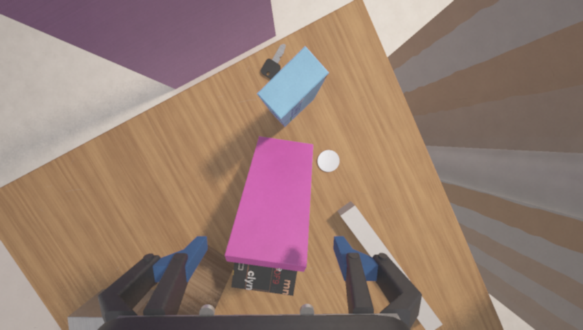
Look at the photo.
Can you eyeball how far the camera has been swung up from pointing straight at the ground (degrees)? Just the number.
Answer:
7
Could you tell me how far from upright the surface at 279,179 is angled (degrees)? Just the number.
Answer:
43
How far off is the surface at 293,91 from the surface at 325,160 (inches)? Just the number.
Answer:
4.9
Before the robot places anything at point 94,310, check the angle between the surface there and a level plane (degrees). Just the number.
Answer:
90
